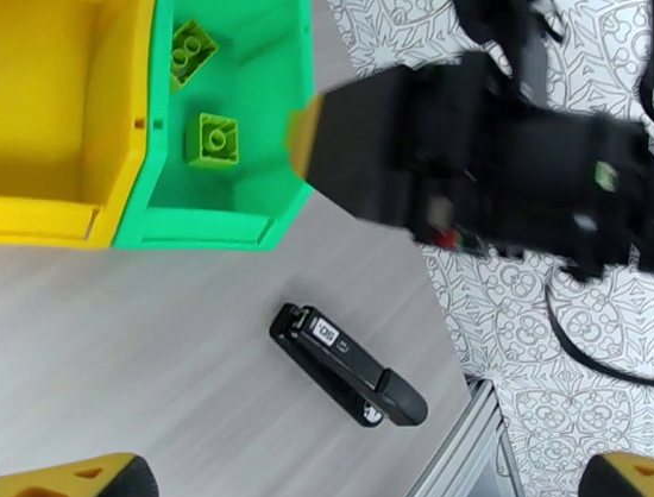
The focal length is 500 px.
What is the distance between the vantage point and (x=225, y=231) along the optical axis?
1.004 ft

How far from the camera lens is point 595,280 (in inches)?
6.10

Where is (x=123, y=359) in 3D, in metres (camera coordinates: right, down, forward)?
(-0.128, 0.068, 0.288)

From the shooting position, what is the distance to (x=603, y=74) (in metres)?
0.389

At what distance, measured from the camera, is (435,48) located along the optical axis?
0.478 meters

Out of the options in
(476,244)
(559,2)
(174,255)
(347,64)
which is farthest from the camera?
(347,64)

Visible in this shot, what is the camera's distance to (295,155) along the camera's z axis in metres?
0.196

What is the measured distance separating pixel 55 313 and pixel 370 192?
0.666 ft

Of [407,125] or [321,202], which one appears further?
[321,202]

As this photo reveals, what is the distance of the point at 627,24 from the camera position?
0.352m

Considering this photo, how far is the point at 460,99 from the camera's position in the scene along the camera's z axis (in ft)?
0.497

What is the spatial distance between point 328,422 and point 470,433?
0.859 ft

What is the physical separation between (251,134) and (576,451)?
608 mm

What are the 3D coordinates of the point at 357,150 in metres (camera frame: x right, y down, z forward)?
(0.011, -0.035, 0.178)

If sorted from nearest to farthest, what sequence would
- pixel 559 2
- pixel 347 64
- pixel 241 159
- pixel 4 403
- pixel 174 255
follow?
pixel 4 403 < pixel 174 255 < pixel 241 159 < pixel 559 2 < pixel 347 64

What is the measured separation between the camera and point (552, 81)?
16.65 inches

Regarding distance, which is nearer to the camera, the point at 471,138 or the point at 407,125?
the point at 471,138

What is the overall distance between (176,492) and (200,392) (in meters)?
0.074

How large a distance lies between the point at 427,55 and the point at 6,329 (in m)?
0.454

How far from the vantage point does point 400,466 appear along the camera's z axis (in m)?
0.476

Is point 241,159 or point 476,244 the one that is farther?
point 241,159

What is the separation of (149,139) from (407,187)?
134 mm

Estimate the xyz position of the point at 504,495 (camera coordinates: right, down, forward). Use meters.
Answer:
(0.264, 0.371, 0.649)
